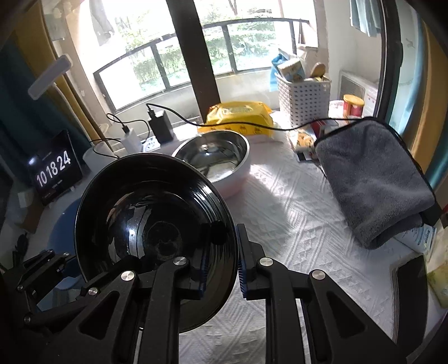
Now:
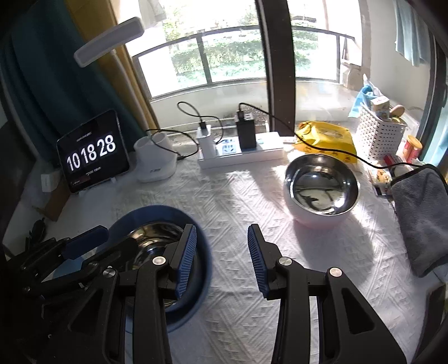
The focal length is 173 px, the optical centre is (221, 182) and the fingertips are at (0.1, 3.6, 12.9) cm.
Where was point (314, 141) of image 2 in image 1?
[217, 121]
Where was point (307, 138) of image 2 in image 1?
[210, 120]
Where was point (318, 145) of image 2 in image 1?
[221, 123]
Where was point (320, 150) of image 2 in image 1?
[225, 128]
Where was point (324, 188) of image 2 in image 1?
[218, 161]
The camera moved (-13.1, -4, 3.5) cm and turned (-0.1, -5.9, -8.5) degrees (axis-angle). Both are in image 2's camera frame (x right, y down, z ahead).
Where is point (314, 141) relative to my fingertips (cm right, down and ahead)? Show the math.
Same point in image 1: (217, 121)
Lens distortion: too large to triangulate
Depth by eye ~ 28.4 cm
Right of the camera ~ 17.4 cm
Down from the camera ~ -7.7 cm
Offset = (right, down, depth) - fingertips = (17.4, -7.7, 28.4) - (0.1, 3.6, 12.9) = (17.3, -11.3, 15.5) cm
Between the fingers? no
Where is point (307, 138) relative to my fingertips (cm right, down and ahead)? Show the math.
Same point in image 1: (210, 120)
Lens distortion: too large to triangulate
Depth by eye ~ 28.8 cm
Right of the camera ~ 16.2 cm
Down from the camera ~ -8.3 cm
Offset = (right, down, depth) - fingertips = (16.2, -8.3, 28.8) - (0.1, 3.6, 12.9) = (16.1, -11.9, 15.9) cm
Between the fingers? no
